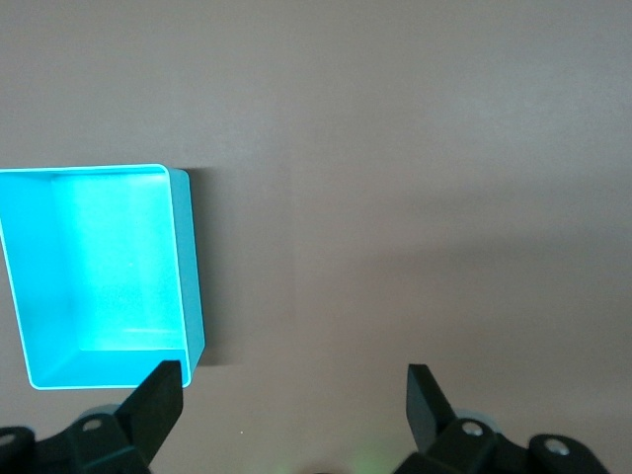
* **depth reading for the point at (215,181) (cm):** 59.6
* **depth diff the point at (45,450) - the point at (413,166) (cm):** -48.5
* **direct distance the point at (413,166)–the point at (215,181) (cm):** 30.7
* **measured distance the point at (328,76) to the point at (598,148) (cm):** 42.6
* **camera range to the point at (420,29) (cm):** 54.9
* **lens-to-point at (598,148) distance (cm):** 57.9
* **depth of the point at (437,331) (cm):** 64.1
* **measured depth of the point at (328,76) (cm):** 56.3
